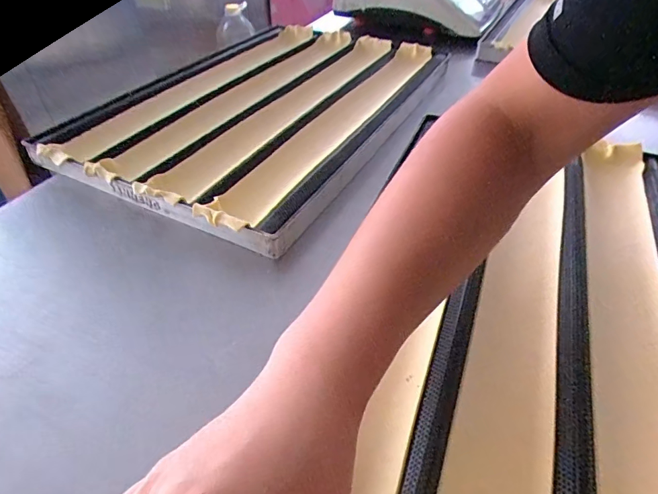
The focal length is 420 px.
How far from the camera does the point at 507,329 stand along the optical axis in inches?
13.34

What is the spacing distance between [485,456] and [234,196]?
1.162 ft

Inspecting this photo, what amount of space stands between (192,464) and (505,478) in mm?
199

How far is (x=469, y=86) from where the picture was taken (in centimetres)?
84.9

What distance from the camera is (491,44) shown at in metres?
0.867

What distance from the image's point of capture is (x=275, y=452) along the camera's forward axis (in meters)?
0.181

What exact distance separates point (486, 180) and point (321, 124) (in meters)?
0.369

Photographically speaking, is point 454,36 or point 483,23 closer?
point 454,36

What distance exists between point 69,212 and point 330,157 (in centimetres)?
31.7

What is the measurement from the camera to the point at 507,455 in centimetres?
27.1

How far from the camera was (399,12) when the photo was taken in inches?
37.33

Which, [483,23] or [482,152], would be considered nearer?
[482,152]

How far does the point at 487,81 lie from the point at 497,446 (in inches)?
9.99

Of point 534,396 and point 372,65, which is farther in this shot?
point 372,65

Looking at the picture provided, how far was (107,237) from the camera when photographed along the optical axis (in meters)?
0.463

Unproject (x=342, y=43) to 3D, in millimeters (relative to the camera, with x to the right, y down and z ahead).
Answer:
(29, -447, 913)

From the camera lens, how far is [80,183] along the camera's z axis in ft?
1.710

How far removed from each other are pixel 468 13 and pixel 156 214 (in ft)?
3.367

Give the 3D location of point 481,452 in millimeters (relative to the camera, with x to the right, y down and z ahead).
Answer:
(100, 135, 273)

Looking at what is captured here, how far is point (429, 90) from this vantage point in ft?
2.444

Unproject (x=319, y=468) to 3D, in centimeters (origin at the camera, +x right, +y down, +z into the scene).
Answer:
(-0.4, 10.1, 18.9)

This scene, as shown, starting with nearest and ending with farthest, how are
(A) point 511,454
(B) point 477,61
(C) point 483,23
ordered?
(A) point 511,454
(B) point 477,61
(C) point 483,23

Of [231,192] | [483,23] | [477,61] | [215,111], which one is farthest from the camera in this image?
[483,23]
